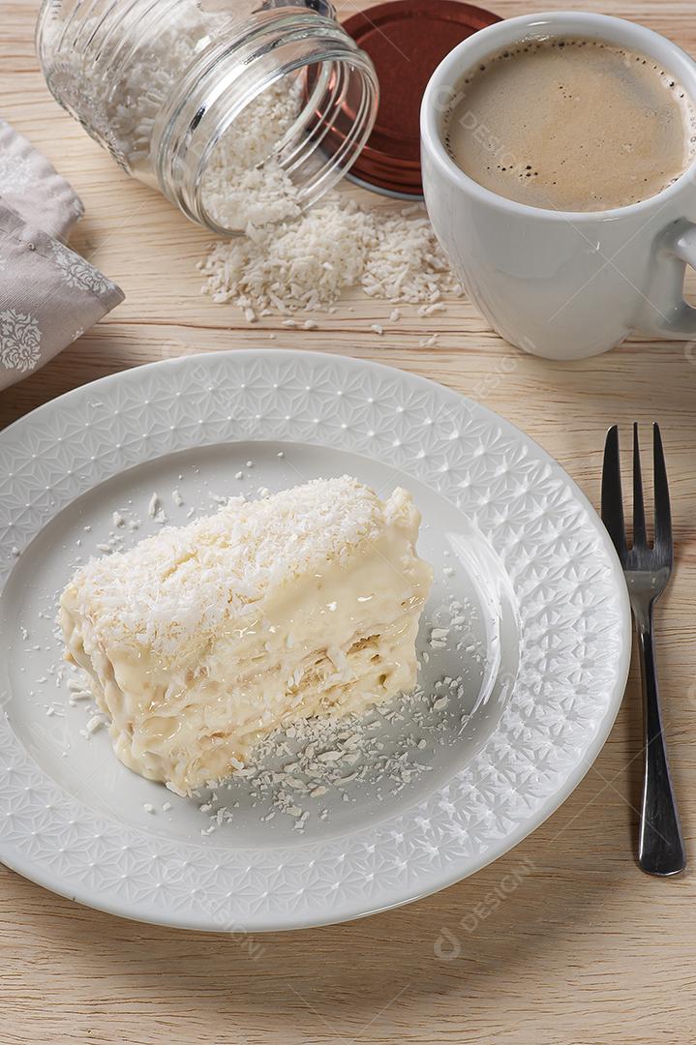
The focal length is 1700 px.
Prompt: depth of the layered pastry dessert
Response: About 0.434 m

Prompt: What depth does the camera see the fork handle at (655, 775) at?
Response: About 0.448 m

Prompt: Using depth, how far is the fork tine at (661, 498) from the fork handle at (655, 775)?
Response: About 0.088 m

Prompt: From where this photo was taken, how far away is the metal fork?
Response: About 0.480 m

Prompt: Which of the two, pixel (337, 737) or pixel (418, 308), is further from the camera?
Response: Pixel (418, 308)

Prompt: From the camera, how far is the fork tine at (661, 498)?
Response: About 0.495 m

